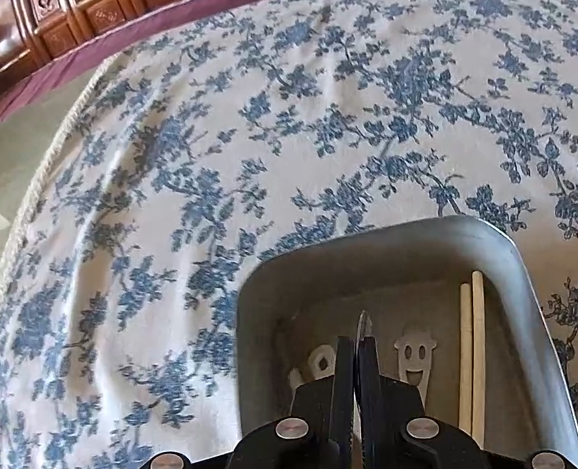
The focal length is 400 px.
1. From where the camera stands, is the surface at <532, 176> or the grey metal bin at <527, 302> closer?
grey metal bin at <527, 302>
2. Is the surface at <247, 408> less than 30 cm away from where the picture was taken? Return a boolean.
true
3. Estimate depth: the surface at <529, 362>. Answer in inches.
6.0
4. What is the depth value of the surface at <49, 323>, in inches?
10.9
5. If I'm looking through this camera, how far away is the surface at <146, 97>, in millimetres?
428
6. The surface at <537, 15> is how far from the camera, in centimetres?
33.8
